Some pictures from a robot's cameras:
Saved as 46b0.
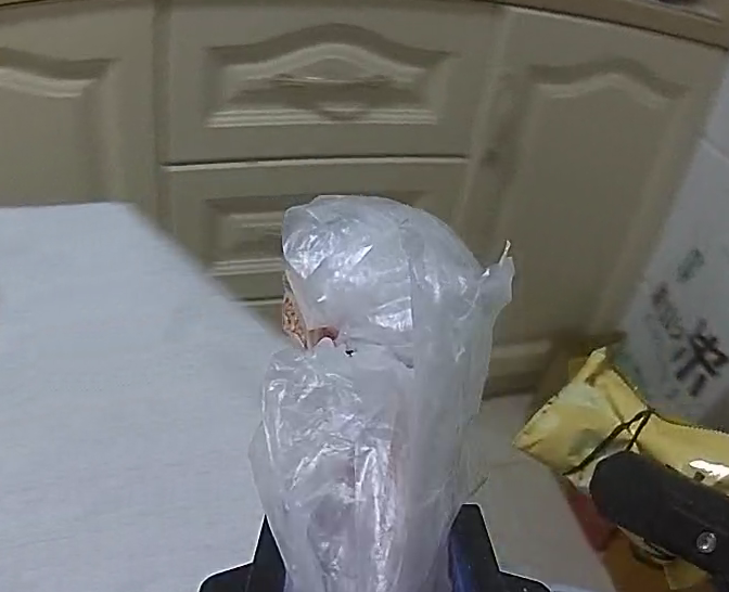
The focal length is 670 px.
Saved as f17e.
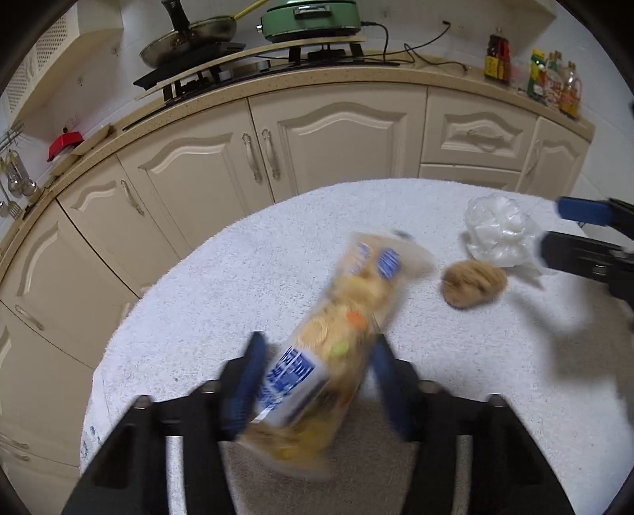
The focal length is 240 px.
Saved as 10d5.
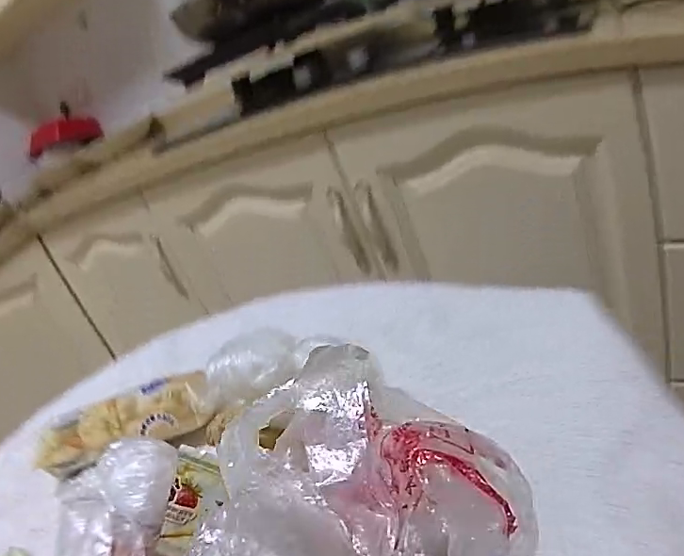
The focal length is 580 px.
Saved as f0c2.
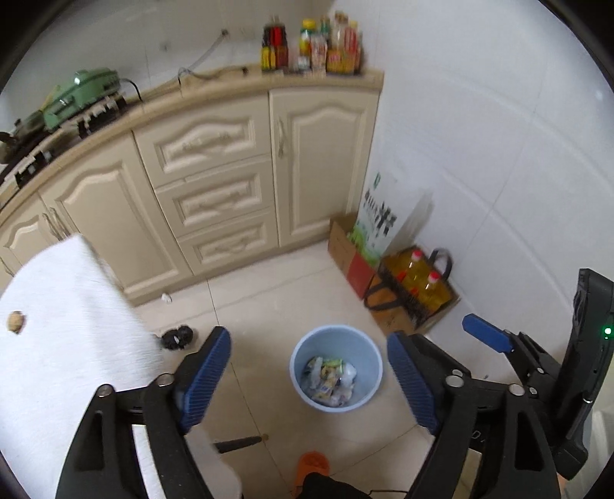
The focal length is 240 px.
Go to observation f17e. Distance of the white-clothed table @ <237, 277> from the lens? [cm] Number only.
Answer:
18.2
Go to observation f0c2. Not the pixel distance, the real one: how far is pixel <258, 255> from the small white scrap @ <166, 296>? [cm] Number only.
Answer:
46.9
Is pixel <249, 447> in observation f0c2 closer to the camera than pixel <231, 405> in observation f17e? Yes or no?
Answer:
No.
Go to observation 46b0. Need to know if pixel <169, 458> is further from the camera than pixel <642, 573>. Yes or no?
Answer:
No.
